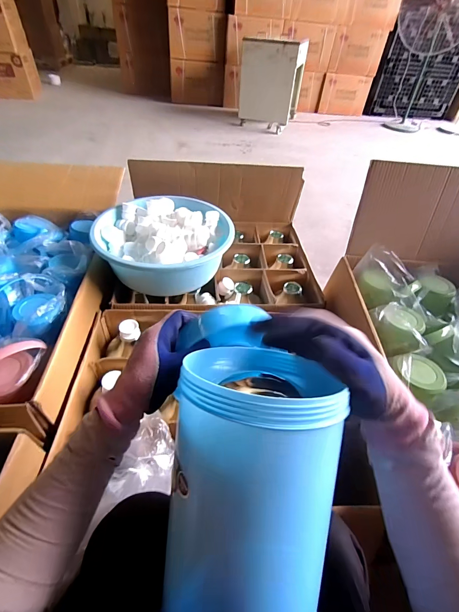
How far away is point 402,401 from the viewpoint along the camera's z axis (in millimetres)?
272

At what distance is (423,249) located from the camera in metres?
0.856

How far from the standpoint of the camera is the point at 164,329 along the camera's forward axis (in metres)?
0.334

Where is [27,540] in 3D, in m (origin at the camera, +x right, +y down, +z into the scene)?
(-0.175, 0.202, 0.260)

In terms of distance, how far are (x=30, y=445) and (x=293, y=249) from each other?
899mm

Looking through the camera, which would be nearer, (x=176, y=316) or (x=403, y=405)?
(x=403, y=405)

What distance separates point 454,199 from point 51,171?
1220 mm

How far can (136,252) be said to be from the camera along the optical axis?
82.0 cm

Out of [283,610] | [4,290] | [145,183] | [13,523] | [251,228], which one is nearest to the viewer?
[283,610]

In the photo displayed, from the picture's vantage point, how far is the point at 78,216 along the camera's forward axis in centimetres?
94.4

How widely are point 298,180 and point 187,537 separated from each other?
39.96 inches

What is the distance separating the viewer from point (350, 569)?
342 mm

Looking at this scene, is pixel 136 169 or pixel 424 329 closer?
pixel 424 329

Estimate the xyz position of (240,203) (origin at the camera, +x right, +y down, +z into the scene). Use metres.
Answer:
(0.038, -0.363, 1.065)

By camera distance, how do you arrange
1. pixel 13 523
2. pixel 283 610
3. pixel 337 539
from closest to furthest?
1. pixel 283 610
2. pixel 13 523
3. pixel 337 539

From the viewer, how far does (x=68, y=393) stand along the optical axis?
0.598m

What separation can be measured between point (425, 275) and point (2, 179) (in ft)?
4.260

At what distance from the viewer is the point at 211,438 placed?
0.788 ft

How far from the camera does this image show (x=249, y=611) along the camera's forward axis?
23.7cm

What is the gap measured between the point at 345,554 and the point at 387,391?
0.228 metres

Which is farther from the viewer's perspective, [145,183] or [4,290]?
[145,183]

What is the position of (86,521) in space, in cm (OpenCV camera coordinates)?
(-14.4, 21.6, 30.2)

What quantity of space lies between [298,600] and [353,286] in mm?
656
